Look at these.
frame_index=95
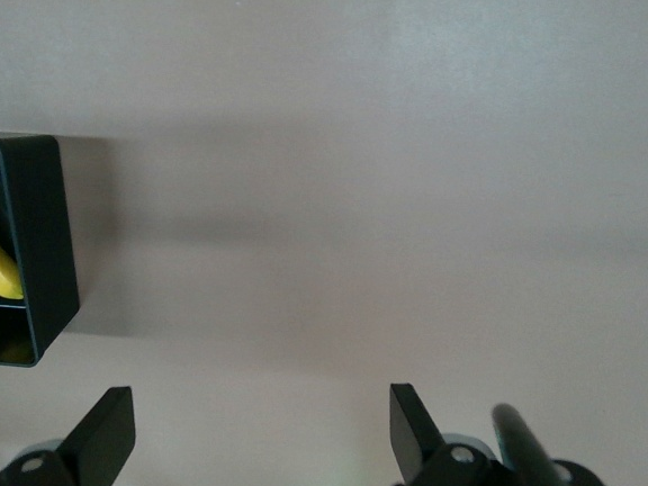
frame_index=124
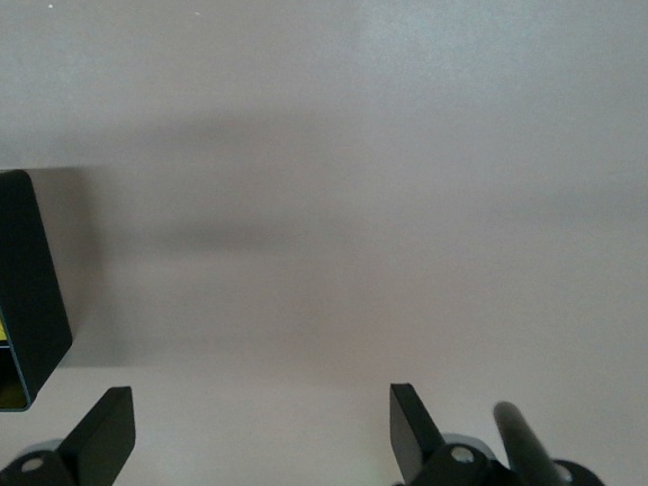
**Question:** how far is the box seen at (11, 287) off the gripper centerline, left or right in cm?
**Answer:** 26.1 cm left

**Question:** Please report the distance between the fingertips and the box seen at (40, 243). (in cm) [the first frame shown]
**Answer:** 38.8 cm

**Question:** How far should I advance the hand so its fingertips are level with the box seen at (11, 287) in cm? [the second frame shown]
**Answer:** 26.2 cm

